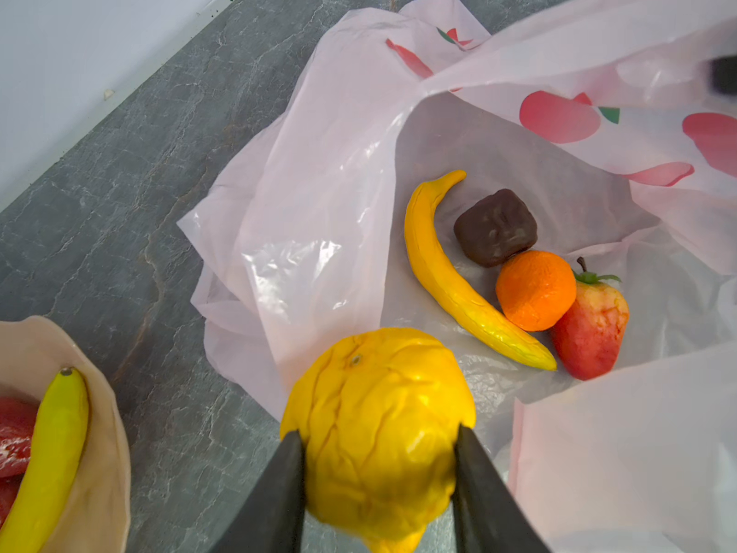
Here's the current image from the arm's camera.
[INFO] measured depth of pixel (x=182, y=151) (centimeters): 31.1
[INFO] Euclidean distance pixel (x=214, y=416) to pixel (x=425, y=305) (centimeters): 19.6
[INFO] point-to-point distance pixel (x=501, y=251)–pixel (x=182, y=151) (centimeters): 31.4
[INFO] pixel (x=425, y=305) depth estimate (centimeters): 27.4
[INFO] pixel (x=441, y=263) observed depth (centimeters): 25.4
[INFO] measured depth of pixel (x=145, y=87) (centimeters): 32.7
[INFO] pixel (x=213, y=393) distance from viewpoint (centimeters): 26.3
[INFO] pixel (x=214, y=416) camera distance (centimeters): 25.9
